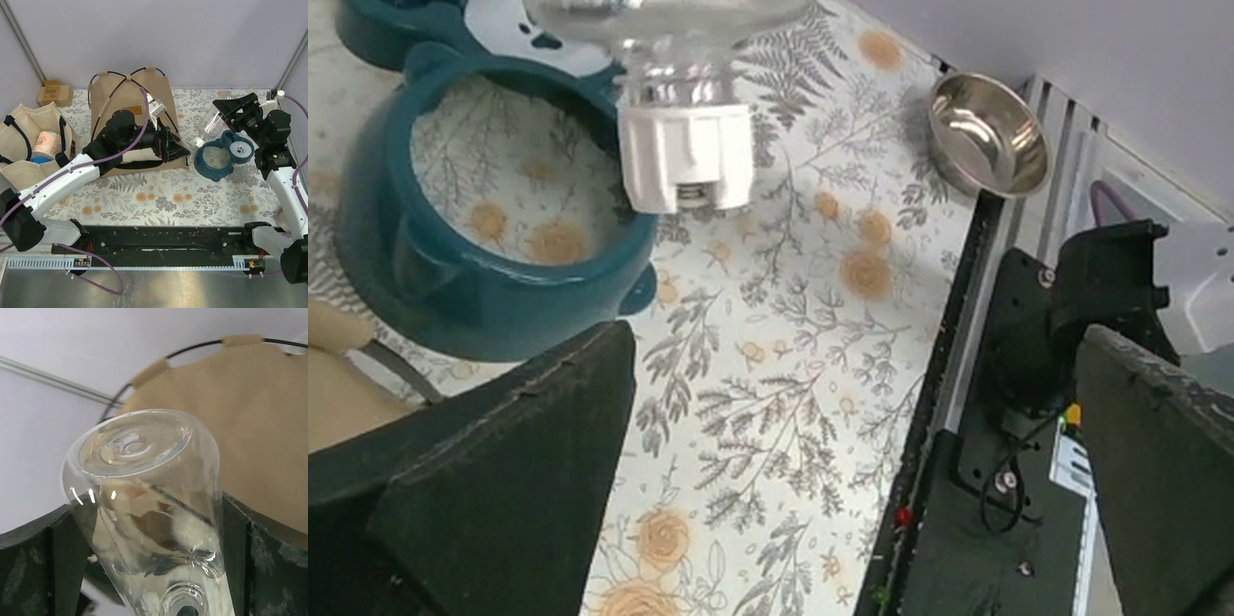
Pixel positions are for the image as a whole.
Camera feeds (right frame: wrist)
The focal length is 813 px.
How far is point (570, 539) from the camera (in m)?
0.117
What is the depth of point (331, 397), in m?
0.268
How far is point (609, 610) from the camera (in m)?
0.387
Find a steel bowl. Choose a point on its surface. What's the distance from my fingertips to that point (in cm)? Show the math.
Where the fingertips would meet: pixel (848, 345), depth: about 14.9 cm
Steel bowl: pixel (987, 134), depth: about 68.7 cm
Ahead = object depth - fingertip depth = 68.7 - 14.9 = 53.8 cm
Right of the fingertips: about 11.1 cm
Down from the fingertips: about -10.9 cm
Total distance = sqrt(ahead^2 + right^2 + down^2) = sqrt(53.8^2 + 11.1^2 + (-10.9)^2) = 56.0 cm
